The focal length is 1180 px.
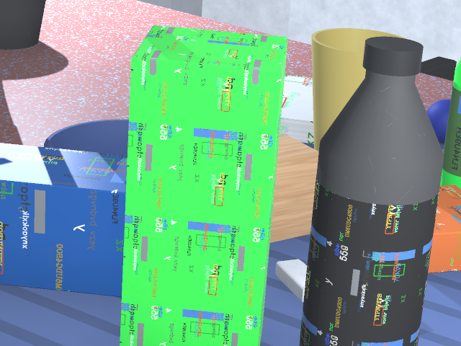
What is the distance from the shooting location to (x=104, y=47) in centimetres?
129.0

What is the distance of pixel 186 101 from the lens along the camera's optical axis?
592 mm

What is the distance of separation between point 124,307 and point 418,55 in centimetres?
20.5

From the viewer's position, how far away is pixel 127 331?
0.640m

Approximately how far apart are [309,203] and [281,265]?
0.265 ft

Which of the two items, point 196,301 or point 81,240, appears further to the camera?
point 81,240

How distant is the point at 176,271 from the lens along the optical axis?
0.625 metres

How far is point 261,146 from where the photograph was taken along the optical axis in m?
0.596

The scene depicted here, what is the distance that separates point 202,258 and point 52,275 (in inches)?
5.89

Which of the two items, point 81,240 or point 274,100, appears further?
point 81,240

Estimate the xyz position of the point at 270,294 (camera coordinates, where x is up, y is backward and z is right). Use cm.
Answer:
(-7.8, -75.4, 2.6)

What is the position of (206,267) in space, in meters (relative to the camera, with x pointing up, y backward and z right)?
(-0.050, -0.623, -0.013)

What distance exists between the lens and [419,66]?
1.990 ft

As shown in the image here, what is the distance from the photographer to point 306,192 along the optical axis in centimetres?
83.3

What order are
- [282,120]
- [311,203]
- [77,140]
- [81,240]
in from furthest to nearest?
[282,120] → [77,140] → [311,203] → [81,240]

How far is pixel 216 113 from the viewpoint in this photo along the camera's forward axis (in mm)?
592

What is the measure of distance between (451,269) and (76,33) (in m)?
0.667
